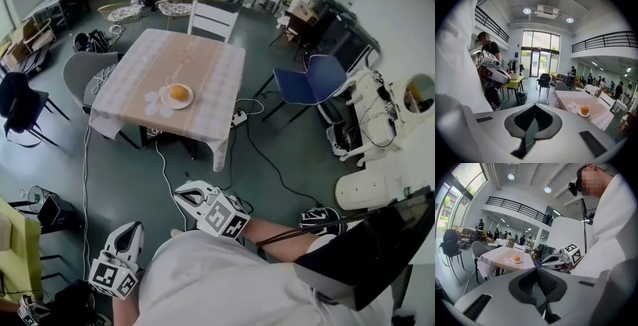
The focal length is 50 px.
Ranking the spot at pixel (x=551, y=69) and the yellow-green table near (x=512, y=82) by distance from the camera, which comes out farther?
[1] the yellow-green table near (x=512, y=82) [2] the spot at pixel (x=551, y=69)
2
Ranking the spot at pixel (x=547, y=91) and the spot at pixel (x=505, y=85) by distance from the camera, which comes out farther?
[1] the spot at pixel (x=505, y=85) [2] the spot at pixel (x=547, y=91)
2
Ranking the spot at pixel (x=513, y=68) and the spot at pixel (x=501, y=106) by distance from the camera, which comes out farther?
[1] the spot at pixel (x=513, y=68) [2] the spot at pixel (x=501, y=106)
1
Give me the range from the camera to the spot at pixel (x=514, y=60).
[1] 10.9 ft [2] 5.0 ft
1
How far is the spot at pixel (x=513, y=68) to the spot at pixel (x=514, y=60)?
[1] 2.1 ft [2] 5.9 ft [3] 4.2 ft [4] 3.0 ft
1
Between the spot at pixel (x=551, y=69) and the yellow-green table near (x=512, y=82), what's the distance?
[1] 13.3 ft [2] 23.5 ft
1
How far away does the spot at pixel (x=509, y=65) sit from the point where this was shot?
[1] 23.3 ft [2] 49.4 ft [3] 11.0 ft [4] 104.7 ft
3
